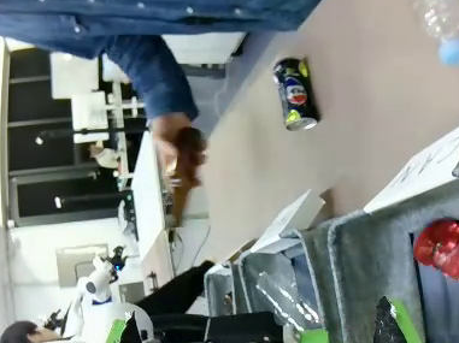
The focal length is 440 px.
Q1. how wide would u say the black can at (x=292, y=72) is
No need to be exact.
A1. Probably around 5 cm.

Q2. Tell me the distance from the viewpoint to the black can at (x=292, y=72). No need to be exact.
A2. Depth: 68 cm.

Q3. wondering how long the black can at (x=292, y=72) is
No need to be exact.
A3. It's about 12 cm long.

